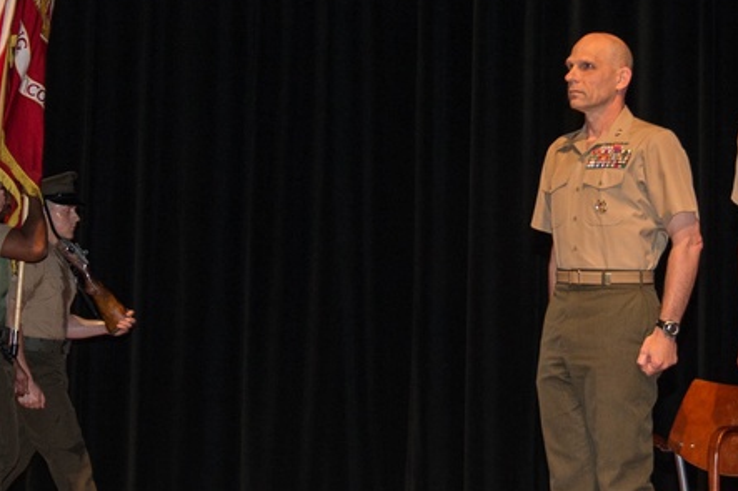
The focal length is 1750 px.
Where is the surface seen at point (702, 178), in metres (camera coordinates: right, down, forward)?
(1.41, -0.28, 7.36)

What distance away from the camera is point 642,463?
184 inches

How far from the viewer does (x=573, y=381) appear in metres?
4.76

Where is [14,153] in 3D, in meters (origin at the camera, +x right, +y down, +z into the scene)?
(-1.46, -0.38, 7.41)

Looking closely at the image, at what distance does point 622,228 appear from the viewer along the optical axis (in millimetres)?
4742

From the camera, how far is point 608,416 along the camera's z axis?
467 cm

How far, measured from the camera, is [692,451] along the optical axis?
532cm

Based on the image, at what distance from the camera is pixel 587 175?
190 inches

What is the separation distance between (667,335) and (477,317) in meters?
3.12

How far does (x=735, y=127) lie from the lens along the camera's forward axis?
7379 mm

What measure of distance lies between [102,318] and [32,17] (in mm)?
1319

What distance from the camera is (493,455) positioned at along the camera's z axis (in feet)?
24.9

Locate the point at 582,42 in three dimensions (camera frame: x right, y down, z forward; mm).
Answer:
(598, -571, 4886)

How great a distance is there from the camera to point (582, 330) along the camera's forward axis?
15.5 feet
